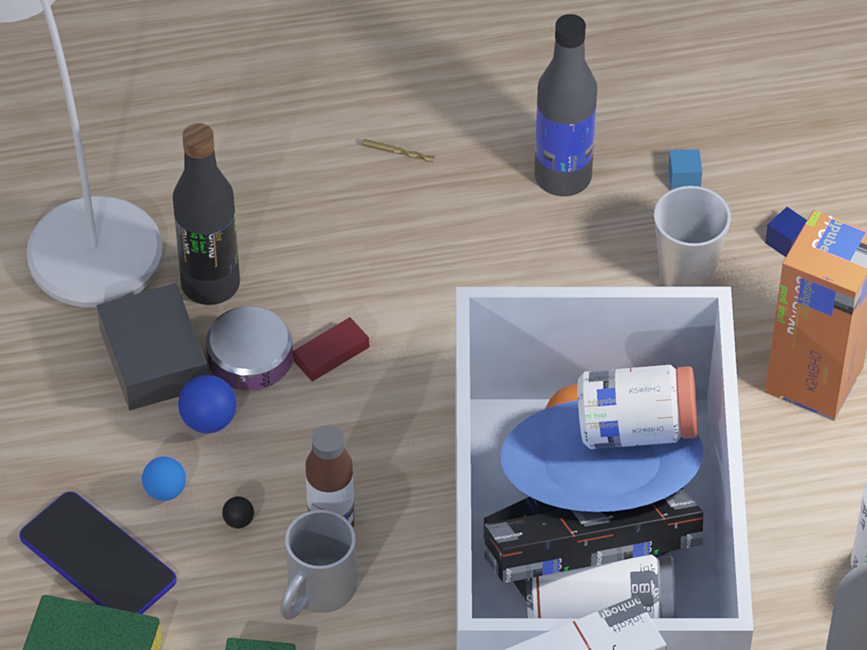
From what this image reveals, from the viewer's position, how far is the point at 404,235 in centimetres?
346.5

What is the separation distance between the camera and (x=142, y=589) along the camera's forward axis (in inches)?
126.00

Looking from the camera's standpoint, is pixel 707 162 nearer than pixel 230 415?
No

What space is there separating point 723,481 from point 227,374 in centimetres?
51.5

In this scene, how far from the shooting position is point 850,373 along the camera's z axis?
3.30 meters

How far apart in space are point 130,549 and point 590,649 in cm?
57.9

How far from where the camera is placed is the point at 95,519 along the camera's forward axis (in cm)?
324.8

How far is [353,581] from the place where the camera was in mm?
3189

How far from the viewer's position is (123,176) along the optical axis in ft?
11.52

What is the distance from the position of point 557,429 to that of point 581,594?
197mm

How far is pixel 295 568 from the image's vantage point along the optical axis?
3.15 meters

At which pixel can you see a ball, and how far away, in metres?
[206,404], 3.275 metres

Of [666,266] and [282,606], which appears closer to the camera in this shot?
[282,606]

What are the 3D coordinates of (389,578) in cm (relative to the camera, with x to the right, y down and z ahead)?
(-4.1, 24.1, 321.8)

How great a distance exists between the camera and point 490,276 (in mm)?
3433

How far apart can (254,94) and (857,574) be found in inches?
38.54

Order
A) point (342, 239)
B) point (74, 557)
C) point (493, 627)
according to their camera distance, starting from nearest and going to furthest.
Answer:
point (493, 627) < point (74, 557) < point (342, 239)

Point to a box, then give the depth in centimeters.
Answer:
(821, 317), 321.3 centimeters

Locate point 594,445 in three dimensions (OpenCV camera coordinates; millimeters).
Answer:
(150, 112, 3158)
